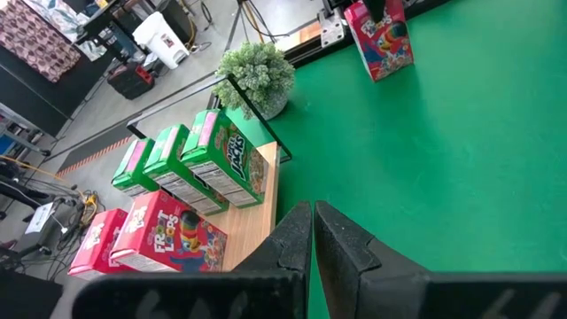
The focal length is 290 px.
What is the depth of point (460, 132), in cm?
35.9
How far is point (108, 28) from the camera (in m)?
3.65
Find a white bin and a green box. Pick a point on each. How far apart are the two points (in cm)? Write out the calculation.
White bin: at (154, 35), depth ≈ 341.6 cm
Green box: at (166, 171), depth ≈ 34.8 cm
Gap in the image plane ≈ 209.4 cm
Depth gap = 341.6 - 34.8 = 306.8 cm
Straight-line distance = sqrt(gap in the image plane^2 + depth gap^2) = sqrt(209.4^2 + 306.8^2) = 371.4 cm
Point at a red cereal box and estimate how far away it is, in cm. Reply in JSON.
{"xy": [91, 265], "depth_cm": 29.1}
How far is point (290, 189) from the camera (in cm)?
44.3
